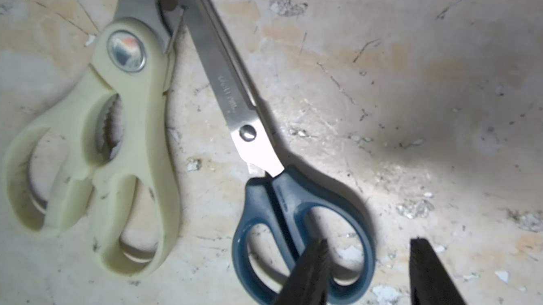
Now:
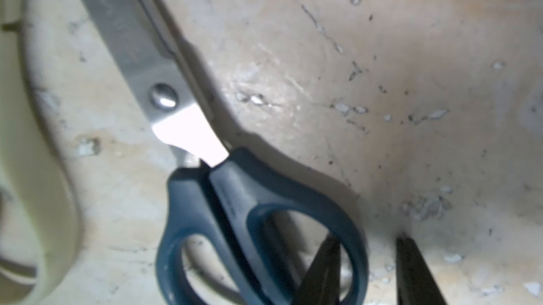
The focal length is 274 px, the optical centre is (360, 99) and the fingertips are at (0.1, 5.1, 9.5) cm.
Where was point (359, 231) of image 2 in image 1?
[369, 226]
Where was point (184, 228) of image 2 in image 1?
[253, 219]
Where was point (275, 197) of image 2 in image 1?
[313, 197]
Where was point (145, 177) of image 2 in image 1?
[227, 185]
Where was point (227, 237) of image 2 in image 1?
[281, 225]
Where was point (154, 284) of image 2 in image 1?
[223, 266]
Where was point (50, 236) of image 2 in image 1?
[167, 224]
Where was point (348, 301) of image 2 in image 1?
[361, 279]
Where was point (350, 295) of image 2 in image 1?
[361, 277]
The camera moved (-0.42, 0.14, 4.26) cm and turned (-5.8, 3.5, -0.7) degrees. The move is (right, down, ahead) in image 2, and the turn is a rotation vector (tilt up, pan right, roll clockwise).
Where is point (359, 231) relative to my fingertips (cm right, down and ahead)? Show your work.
Match in image 1: (369, 226)
Lens distortion: small, but non-square pixels can throw off triangulation
Depth ≈ 9.0 cm
Right of the camera ≈ 0.0 cm
Down from the camera ≈ 4.1 cm
From the fingertips = (right, down, depth) - fingertips = (0.0, 4.1, 9.0) - (0.1, 5.1, 9.5) = (-0.1, -1.0, -0.5) cm
Would closing now pinch that exact spot? maybe
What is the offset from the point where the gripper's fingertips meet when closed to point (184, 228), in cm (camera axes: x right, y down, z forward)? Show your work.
Match in image 1: (253, 219)
Lens distortion: small
With the camera's turn undone = (253, 219) rotated by (5.8, -3.5, 0.7) degrees = (236, 188)
Disparity in x = 236 - 184 = 52 px
Pixels from centre = 236 - 360 = -124 px
Depth = (focal length * move right - pixels from centre * move ahead) / disparity = (274 * (-0.42) - (-124) * 4.26) / 52 = (-115.08 - (-528.24)) / 52 = 413.16 / 52 = 7.9 cm
Right of the camera ≈ -5.2 cm
Down from the camera ≈ 3.5 cm
From the fingertips = (right, down, depth) - fingertips = (-5.2, 3.5, 7.9) - (0.1, 5.1, 9.5) = (-5.3, -1.6, -1.6) cm
Would closing now pinch that exact spot? no
